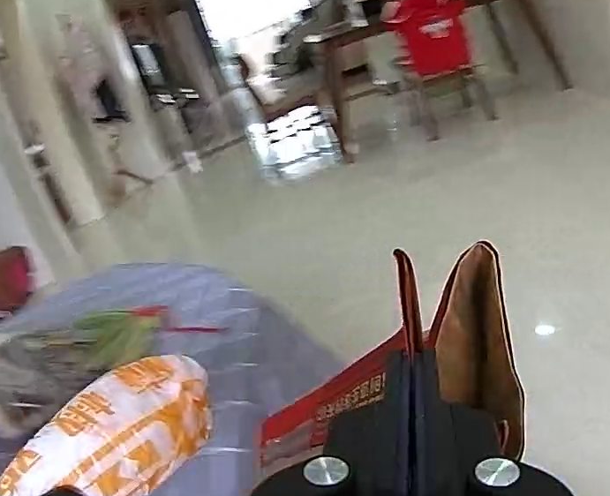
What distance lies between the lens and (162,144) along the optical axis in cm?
480.7

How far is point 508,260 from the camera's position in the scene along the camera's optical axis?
1.62m

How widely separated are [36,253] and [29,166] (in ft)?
2.02

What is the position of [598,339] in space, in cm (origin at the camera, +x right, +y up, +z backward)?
(69.3, -22.8, -115.9)

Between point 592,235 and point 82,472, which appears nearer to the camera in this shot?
point 82,472

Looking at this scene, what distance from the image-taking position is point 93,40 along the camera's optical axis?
166.13 inches

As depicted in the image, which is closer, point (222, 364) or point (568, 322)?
point (222, 364)

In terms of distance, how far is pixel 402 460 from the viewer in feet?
0.27

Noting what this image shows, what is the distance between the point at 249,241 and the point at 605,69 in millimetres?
2059

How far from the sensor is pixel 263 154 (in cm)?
406.5

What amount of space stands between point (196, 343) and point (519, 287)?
1.28m

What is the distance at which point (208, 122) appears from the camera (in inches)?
201.43

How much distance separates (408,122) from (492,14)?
3.404ft

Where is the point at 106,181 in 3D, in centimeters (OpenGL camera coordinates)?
(-176.5, 55.9, -455.3)

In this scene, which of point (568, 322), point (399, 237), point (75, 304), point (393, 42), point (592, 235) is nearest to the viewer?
point (75, 304)

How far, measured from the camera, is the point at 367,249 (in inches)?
81.72

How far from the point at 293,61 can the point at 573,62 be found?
2862mm

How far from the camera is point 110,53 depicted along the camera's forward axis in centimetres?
429.1

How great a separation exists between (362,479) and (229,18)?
5.49m

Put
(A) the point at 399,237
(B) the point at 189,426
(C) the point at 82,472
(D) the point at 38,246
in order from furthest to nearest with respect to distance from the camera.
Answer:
(D) the point at 38,246, (A) the point at 399,237, (B) the point at 189,426, (C) the point at 82,472

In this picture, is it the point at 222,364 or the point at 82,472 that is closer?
the point at 82,472

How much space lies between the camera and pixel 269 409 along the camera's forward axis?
1.137ft

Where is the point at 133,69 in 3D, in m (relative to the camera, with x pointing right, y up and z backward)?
(-1.558, 1.528, -4.465)
